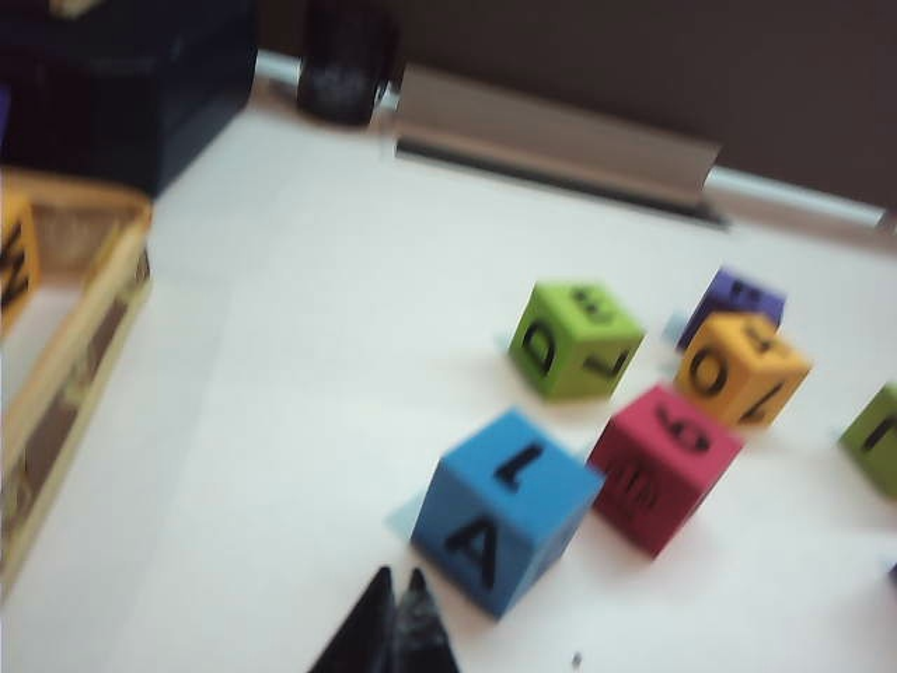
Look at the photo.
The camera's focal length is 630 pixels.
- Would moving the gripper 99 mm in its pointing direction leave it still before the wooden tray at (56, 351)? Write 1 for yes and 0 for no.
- 1
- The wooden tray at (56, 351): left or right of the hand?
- Left
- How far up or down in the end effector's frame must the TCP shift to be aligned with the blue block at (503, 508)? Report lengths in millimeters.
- Down: 86 mm
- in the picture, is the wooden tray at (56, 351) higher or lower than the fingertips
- Higher
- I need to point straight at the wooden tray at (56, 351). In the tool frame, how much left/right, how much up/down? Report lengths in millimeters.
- Left: 144 mm; down: 42 mm
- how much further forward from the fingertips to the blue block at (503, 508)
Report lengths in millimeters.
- Approx. 107 mm
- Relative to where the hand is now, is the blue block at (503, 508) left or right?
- Right
